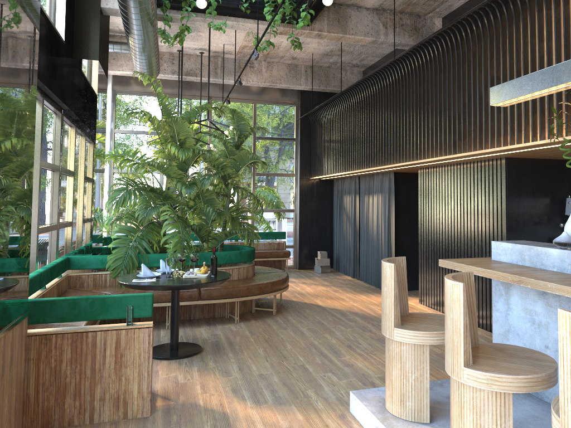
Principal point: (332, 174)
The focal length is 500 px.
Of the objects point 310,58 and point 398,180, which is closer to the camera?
point 398,180

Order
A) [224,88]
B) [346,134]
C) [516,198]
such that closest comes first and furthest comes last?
[516,198], [346,134], [224,88]

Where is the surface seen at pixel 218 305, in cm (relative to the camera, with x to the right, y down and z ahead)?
(-149, 171, 647)

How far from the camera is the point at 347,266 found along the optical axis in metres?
10.1

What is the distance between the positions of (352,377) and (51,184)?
4.17 meters

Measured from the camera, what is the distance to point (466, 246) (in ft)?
20.6

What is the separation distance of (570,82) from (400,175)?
17.4 feet

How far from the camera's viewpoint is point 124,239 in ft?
20.1

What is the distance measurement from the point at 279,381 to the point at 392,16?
5.56m

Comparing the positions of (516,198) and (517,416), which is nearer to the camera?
(517,416)

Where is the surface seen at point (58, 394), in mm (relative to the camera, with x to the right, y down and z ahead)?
(-1822, 1466, 3298)

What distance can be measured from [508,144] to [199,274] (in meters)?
3.33

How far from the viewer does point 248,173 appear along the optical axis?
11013 mm

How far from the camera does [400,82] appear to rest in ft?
23.3

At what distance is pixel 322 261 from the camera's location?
10.5m

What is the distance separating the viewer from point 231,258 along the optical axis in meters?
6.58

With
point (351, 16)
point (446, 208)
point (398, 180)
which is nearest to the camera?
point (446, 208)

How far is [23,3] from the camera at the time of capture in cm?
301

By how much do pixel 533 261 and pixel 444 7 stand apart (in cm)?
500

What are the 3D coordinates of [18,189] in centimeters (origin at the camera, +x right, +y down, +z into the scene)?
(-191, 9, 300)

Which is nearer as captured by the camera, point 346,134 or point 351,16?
point 351,16

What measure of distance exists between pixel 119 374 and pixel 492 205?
4218mm

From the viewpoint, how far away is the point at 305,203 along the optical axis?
1116cm
